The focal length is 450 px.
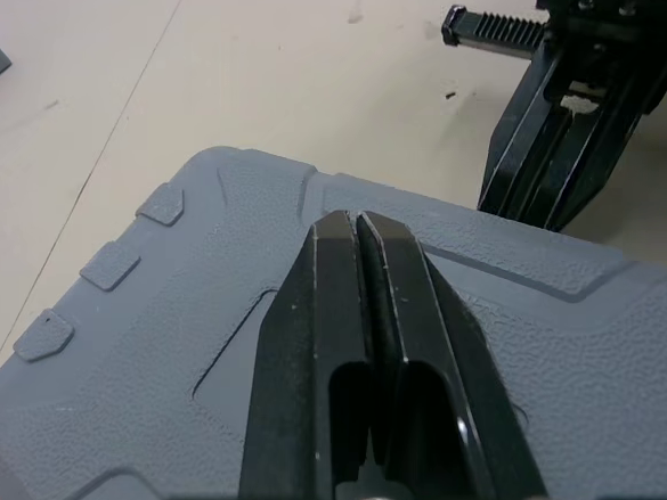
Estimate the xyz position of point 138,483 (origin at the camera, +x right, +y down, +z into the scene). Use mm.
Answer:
(-37, 44, 83)

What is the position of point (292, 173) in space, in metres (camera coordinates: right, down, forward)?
(-0.012, -0.021, 0.124)

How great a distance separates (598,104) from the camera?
0.13 metres

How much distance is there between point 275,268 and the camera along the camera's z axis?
10.4 cm

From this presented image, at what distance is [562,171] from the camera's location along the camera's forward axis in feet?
0.40

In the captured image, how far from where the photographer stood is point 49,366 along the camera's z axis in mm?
104

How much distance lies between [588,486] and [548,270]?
0.04 metres

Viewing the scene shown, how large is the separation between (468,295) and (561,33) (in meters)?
0.09

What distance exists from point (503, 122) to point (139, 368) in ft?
0.39

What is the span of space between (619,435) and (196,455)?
0.07 metres

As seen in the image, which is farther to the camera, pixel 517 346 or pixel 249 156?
pixel 249 156

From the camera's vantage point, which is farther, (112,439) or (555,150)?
(555,150)

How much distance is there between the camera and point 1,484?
89mm

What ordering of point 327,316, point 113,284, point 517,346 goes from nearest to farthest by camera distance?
point 327,316 → point 517,346 → point 113,284

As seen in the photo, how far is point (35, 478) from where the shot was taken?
0.285 ft

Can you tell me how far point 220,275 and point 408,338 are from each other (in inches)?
2.45

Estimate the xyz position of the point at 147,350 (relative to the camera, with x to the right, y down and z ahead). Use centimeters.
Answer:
(-4.3, 2.3, 10.1)

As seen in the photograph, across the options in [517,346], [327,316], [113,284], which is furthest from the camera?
[113,284]

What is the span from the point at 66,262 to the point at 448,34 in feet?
0.70

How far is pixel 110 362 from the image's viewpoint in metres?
0.10

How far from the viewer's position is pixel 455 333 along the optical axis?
64mm

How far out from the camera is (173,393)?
0.305ft
